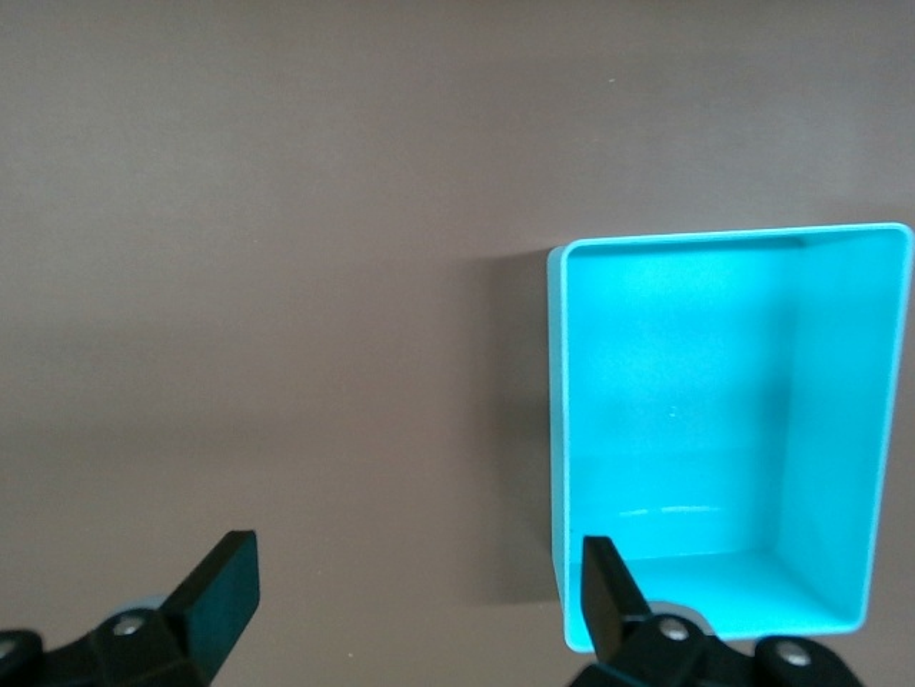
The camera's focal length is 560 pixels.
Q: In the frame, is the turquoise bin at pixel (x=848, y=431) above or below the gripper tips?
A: above
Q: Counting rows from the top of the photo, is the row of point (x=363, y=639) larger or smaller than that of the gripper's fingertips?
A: larger
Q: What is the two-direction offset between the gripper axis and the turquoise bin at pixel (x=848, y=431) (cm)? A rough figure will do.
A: right 33 cm; down 4 cm
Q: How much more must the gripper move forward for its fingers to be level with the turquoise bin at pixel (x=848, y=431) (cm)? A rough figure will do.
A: 27 cm
